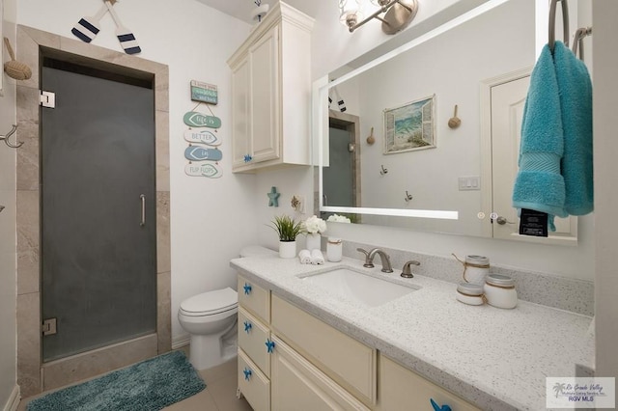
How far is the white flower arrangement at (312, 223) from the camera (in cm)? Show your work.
Endpoints: (301, 224), (326, 224)
Real span ~ 14.8 cm
Span in the image = 326 - 301 = 25 px
Focal length ~ 260 px
Distance from the camera = focal length * real span / span in the image = 260 * 14.8 / 25 = 153.9 cm
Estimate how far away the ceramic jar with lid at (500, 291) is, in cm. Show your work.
Endpoints: (500, 274), (500, 308)
Real span ~ 11.1 cm
Span in the image = 308 - 274 = 34 px
Distance from the camera = focal length * real span / span in the image = 260 * 11.1 / 34 = 84.9 cm
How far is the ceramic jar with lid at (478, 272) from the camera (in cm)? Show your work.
Endpoints: (476, 255), (476, 284)
Real span ~ 10.7 cm
Span in the image = 284 - 255 = 29 px
Distance from the camera = focal length * real span / span in the image = 260 * 10.7 / 29 = 95.9 cm
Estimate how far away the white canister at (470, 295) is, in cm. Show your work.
Endpoints: (456, 296), (485, 296)
Real span ~ 9.7 cm
Span in the image = 485 - 456 = 29 px
Distance from the camera = focal length * real span / span in the image = 260 * 9.7 / 29 = 87.0 cm
